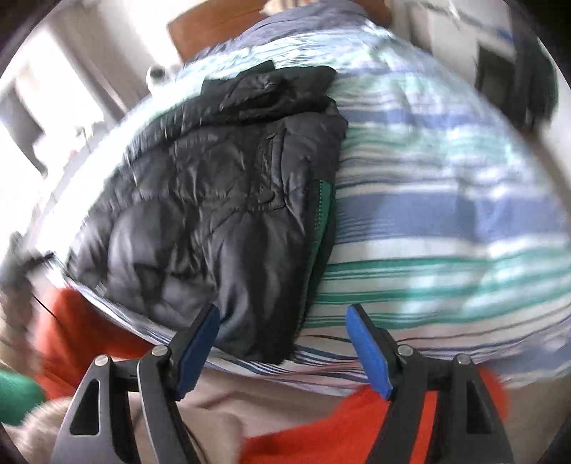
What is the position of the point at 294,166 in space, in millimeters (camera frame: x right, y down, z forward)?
(12, -71, 185)

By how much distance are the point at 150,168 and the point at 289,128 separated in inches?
8.16

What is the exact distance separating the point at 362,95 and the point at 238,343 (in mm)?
409

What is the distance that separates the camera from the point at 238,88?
0.307m

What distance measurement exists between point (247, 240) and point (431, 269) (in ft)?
0.485

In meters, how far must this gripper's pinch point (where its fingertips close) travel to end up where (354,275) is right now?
0.066

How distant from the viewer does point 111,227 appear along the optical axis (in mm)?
222

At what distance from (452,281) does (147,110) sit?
1174mm

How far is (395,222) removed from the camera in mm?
174

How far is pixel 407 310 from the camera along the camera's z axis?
0.460 feet

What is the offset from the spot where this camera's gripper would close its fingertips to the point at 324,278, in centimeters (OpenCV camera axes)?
(3.3, -1.1, 3.9)

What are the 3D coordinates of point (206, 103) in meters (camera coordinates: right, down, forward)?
(-0.122, -0.233, 0.288)

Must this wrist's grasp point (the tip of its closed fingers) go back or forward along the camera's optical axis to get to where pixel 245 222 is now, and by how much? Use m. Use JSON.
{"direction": "forward", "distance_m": 0.042}

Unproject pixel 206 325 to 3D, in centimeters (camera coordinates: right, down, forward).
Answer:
(-3.4, 3.7, 9.3)

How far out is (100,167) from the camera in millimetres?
568

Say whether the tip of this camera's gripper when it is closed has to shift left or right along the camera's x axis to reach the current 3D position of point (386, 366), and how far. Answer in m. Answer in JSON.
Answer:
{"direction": "right", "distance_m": 0.036}

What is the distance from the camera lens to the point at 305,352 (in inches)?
6.12

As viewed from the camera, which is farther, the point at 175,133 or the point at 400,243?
the point at 175,133

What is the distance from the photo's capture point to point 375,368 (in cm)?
6.8

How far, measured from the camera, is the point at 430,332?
0.427 feet

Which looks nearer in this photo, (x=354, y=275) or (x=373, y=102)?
(x=354, y=275)

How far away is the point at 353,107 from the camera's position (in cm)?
28.7

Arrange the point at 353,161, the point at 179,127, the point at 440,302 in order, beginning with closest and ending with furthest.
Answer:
the point at 440,302 → the point at 353,161 → the point at 179,127

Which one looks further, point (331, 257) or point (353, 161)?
point (353, 161)

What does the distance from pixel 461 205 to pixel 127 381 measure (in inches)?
10.70

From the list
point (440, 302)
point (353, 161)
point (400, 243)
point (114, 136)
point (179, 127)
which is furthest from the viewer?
point (114, 136)

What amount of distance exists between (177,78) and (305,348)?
1.608 meters
